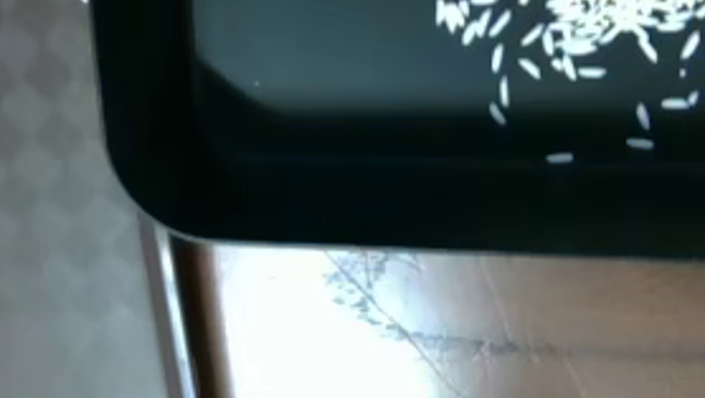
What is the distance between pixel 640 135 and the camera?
213 mm

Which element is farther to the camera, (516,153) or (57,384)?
(57,384)

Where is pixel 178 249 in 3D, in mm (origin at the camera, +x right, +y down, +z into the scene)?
(-51, 15, 237)

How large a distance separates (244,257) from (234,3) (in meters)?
0.073

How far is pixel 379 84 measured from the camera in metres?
0.217

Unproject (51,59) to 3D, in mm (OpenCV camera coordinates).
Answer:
(-84, -39, 224)

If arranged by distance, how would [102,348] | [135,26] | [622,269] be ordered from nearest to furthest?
[135,26], [622,269], [102,348]

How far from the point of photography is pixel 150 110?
206 millimetres

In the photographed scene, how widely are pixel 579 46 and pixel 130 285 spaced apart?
142mm

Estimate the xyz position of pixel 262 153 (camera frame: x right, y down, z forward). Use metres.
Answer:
(-0.025, -0.013, 0.226)

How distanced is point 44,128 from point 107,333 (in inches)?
2.61

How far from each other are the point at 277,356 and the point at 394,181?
0.225 feet

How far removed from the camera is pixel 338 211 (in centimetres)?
20.9

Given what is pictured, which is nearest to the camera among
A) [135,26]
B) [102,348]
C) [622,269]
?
[135,26]

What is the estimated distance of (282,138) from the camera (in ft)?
0.735

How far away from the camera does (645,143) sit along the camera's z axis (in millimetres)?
213

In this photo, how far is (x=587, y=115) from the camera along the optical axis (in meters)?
0.212

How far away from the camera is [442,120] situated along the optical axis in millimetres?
217

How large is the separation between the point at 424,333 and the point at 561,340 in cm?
3.8

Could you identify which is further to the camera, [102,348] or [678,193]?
[102,348]

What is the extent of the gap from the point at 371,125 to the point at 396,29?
2.6 centimetres

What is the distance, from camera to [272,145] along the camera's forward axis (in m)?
0.225

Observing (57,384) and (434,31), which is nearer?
(434,31)
